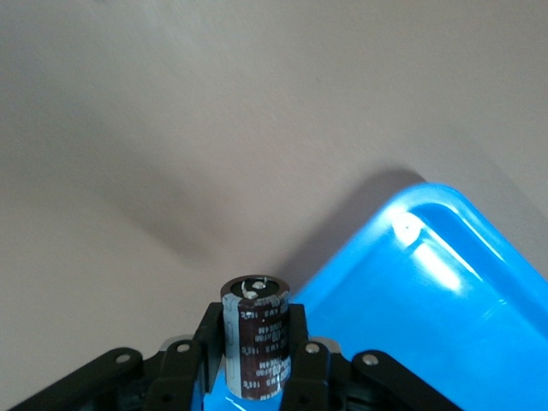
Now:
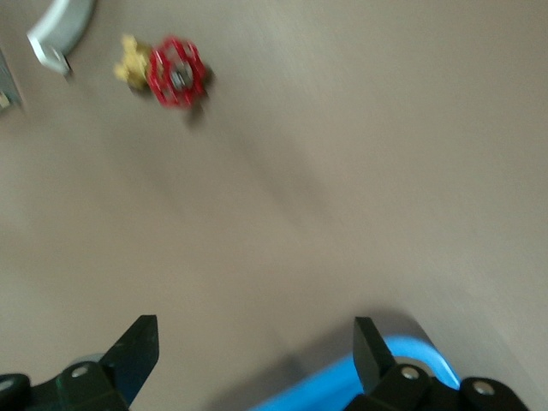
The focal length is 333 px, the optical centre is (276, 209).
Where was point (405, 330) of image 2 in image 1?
[409, 187]
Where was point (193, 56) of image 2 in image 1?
out of view
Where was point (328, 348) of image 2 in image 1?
[334, 233]
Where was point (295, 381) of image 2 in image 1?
[306, 281]
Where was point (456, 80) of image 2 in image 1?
out of view
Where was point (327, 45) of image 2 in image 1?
out of view
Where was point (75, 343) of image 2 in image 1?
[17, 331]
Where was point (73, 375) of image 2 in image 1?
on the gripper
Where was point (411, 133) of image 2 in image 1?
out of view
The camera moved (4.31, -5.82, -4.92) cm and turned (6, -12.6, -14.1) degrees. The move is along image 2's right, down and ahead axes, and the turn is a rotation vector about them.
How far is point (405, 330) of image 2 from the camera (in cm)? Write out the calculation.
In image 1: (409, 187)
Lens distortion: small
With the camera's turn undone = (409, 187) rotated by (-6, 12.6, 14.1) degrees = (501, 268)
Parallax in x = 501 - 405 = 96 px
Pixels from centre = 501 - 276 = 225 px
Depth = (focal length * move right - pixels from centre * move ahead) / parallax = (333 * 4.31 - 225 * (-4.92)) / 96 = (1435.23 - (-1107)) / 96 = 2542.23 / 96 = 26.5 cm
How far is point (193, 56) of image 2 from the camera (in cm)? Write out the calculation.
In image 1: out of view, so can't triangulate
Estimated depth ~ 25.4 cm
